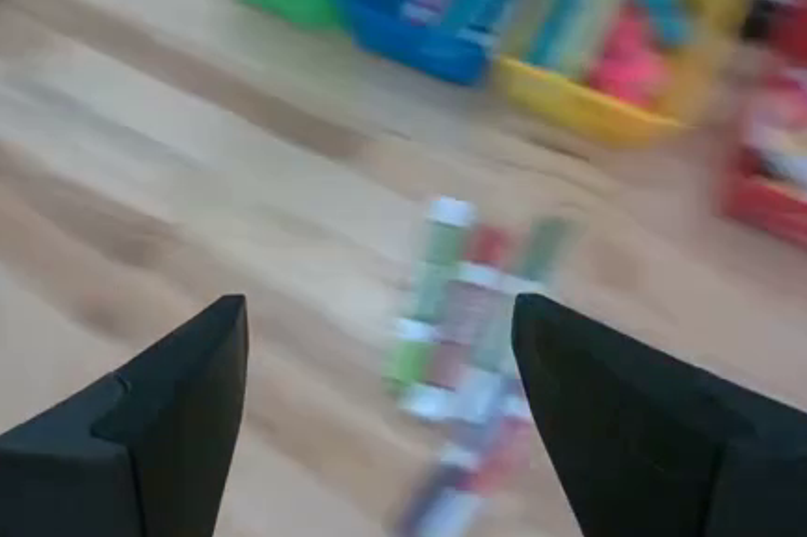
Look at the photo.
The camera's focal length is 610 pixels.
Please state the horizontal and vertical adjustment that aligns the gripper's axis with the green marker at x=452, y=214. 7.1 cm to the right and 8.2 cm down
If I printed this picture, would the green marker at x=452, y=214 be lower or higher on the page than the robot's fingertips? higher
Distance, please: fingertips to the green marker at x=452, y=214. 28.8 cm
